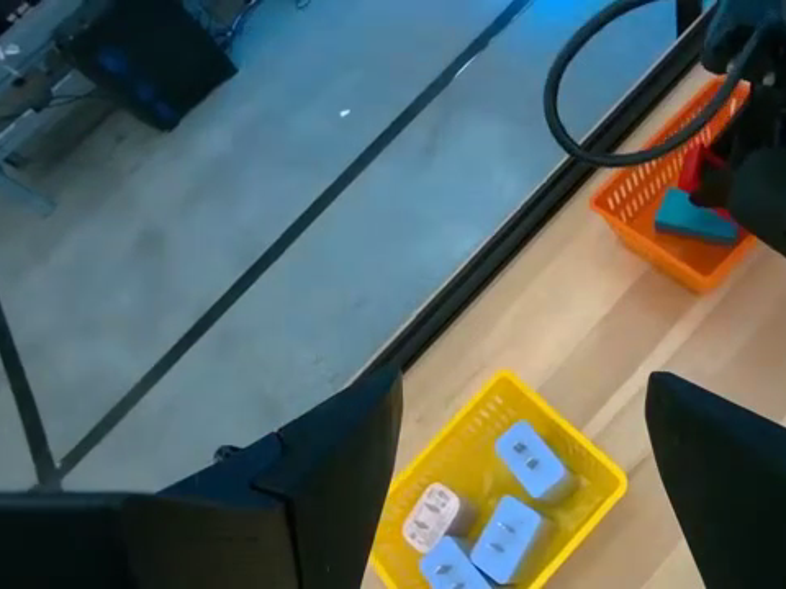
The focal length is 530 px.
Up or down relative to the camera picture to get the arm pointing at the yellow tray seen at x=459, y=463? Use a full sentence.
Aiming the end effector at the yellow tray seen at x=459, y=463 requires, in the camera image, a move down.

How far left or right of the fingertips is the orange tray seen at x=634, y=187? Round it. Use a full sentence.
The side-to-side move that centers the gripper on the orange tray seen at x=634, y=187 is 12 centimeters right.

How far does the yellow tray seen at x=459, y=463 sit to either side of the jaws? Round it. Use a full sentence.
The lateral shift required before the jaws line up with the yellow tray seen at x=459, y=463 is 2 centimeters left.

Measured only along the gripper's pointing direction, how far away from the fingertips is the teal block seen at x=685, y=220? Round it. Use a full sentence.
The gripper's remaining advance to be level with the teal block seen at x=685, y=220 is 31 centimeters.

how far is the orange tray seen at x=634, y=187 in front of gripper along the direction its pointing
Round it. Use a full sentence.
The fingertips would come level with the orange tray seen at x=634, y=187 after a forward move of 33 centimeters.

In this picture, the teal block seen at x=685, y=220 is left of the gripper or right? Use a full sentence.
To reach the teal block seen at x=685, y=220, the hand has to go right.

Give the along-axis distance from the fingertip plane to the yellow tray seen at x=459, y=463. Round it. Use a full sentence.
In the pointing direction, the distance still to close between the jaws and the yellow tray seen at x=459, y=463 is 22 centimeters.

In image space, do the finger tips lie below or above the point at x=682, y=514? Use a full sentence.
The finger tips appear above the point at x=682, y=514 in the camera image.

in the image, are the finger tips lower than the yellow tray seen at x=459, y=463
No.

